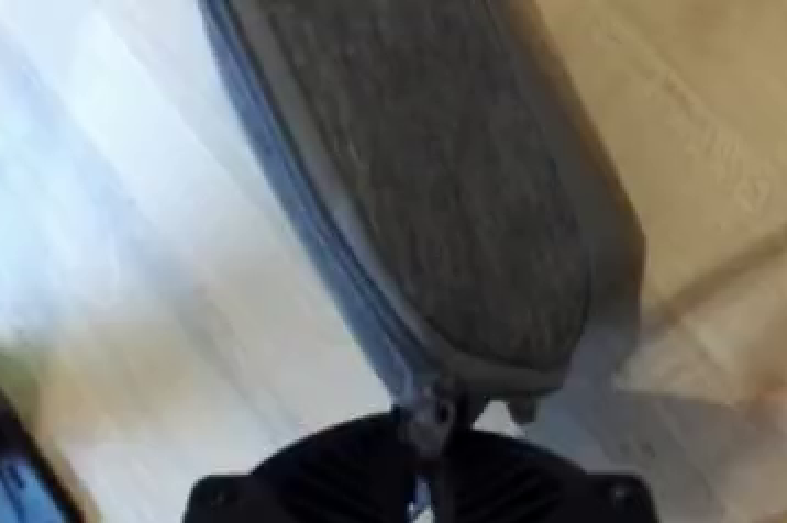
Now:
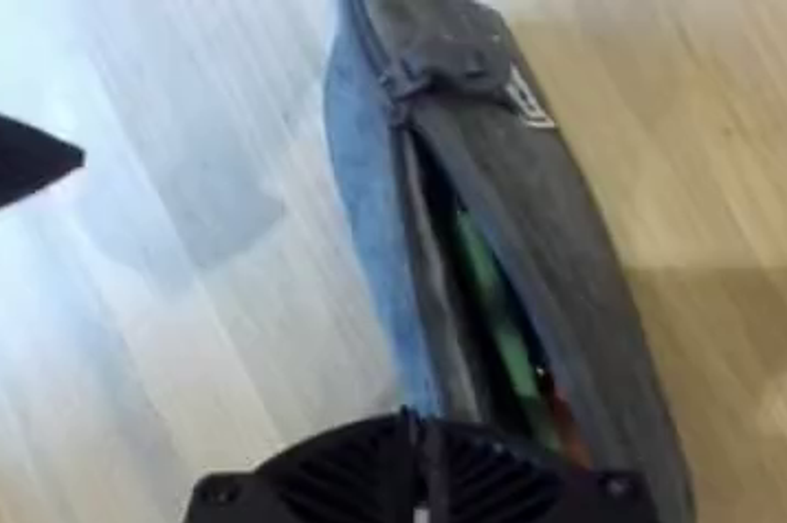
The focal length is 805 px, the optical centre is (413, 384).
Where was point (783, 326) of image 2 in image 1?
out of view
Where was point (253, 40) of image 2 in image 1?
out of view
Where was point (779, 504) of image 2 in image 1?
out of view
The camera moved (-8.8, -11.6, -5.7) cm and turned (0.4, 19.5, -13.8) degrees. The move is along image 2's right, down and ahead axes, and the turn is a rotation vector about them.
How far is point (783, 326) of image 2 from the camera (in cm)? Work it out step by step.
Same point in image 1: out of view, so can't triangulate
Estimated depth ≈ 29.4 cm
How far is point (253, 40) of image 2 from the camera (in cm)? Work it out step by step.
Same point in image 1: out of view, so can't triangulate
Estimated depth ≈ 33.1 cm
